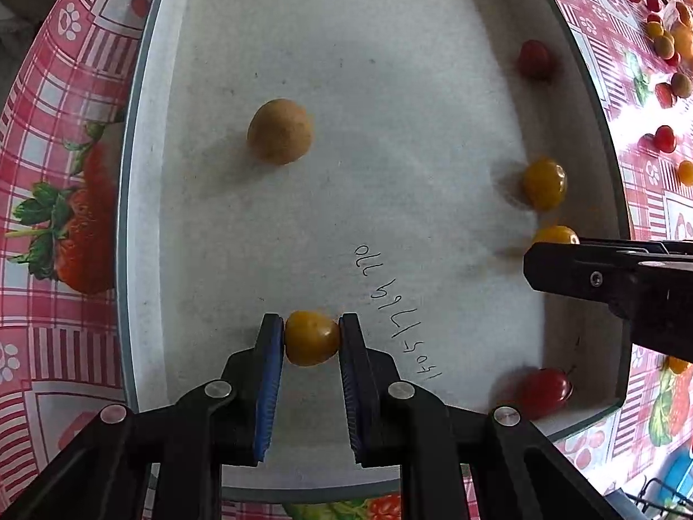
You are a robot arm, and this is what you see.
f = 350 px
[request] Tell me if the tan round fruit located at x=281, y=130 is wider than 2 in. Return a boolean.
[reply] False
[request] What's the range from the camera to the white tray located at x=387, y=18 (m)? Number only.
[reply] 0.153
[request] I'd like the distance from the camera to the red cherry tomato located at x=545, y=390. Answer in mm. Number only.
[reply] 116
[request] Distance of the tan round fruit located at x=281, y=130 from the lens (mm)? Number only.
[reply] 118
